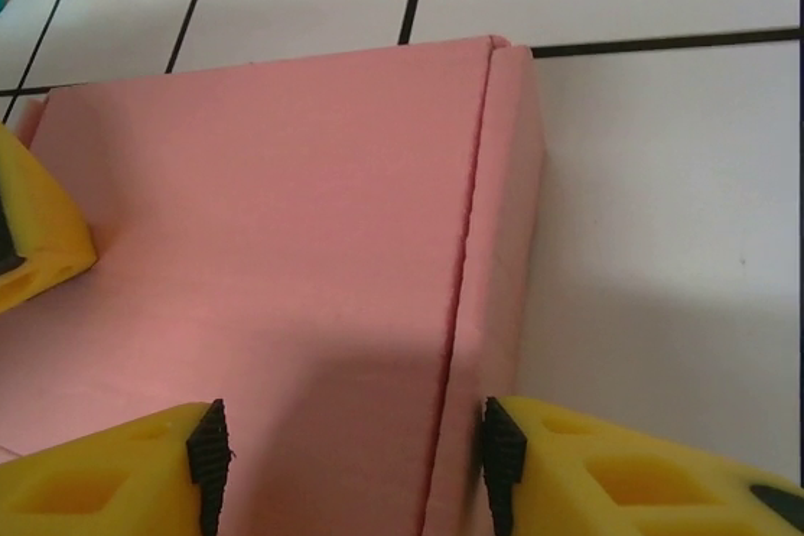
To tow the box at pixel (270, 228) toward the nearer side edge of the picture, do you pull it right?
no
If the image were rotated by four quarter turns, would the box at pixel (270, 228) sit on the left or right?
left
